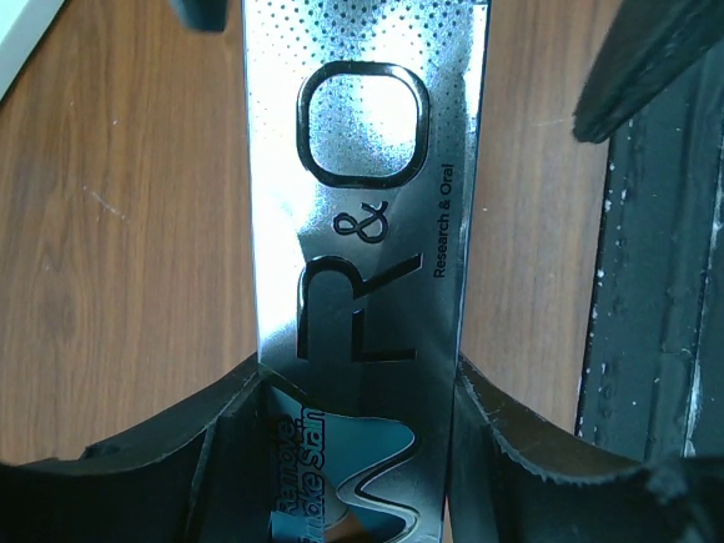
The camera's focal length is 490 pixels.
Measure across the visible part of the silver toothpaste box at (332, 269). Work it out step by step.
Actual size ≈ 4.5 cm
Edges: (255, 269), (466, 269)
Apparent size = 466 - 255 = 211 px
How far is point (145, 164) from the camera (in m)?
0.341
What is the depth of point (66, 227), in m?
0.352
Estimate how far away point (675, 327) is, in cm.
28.9
